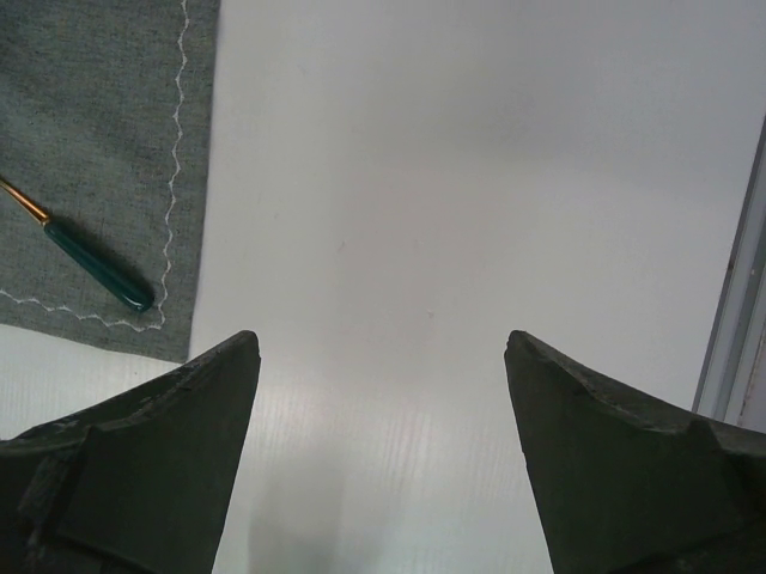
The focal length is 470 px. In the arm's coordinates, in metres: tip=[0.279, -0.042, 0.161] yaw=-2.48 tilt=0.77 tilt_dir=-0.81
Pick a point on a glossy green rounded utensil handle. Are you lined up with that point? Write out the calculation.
Glossy green rounded utensil handle: at (123, 287)
Spot straight below the gripper: (405, 283)
Gap right in the picture ≈ -0.185 m
Gap up in the picture ≈ -0.003 m
Picture right, in the arm's axes = (cos(yaw), sin(yaw)) = (cos(-2.48), sin(-2.48)) = (-0.789, -0.614)
Picture up, in the arm's axes = (-sin(yaw), cos(yaw)) = (0.614, -0.789)
Move = gap right × picture right + gap up × picture up = -0.185 × (-0.789, -0.614) + (-0.003) × (0.614, -0.789) = (0.144, 0.116) m
New position = tip + move = (0.279, -0.042) + (0.144, 0.116) = (0.423, 0.074) m
Distance to move = √(0.144² + 0.116²) = 0.185 m
Lined up (within 0.02 m)? 0.185 ≥ 0.02, so no
